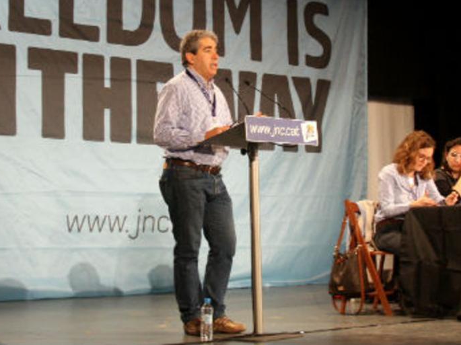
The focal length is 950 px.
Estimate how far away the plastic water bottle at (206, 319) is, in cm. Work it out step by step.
Endpoints: (207, 297), (206, 341)
Physical span: about 17.2 cm
Span in pixels = sqrt((207 - 206)^2 + (341 - 297)^2) = 44 px
Depth = focal length * physical span / span in pixels = 950 * 17.2 / 44 = 371.4 cm
